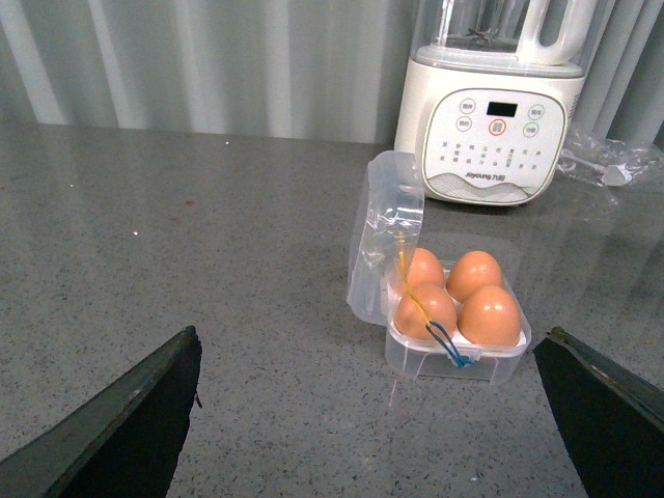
| nearer to lens (point (x=437, y=215) / the egg located at (x=490, y=314)) | The egg located at (x=490, y=314) |
| point (x=312, y=467) depth from viewpoint | 23.7 centimetres |
| viewer distance to point (x=490, y=113) | 46.0 centimetres |
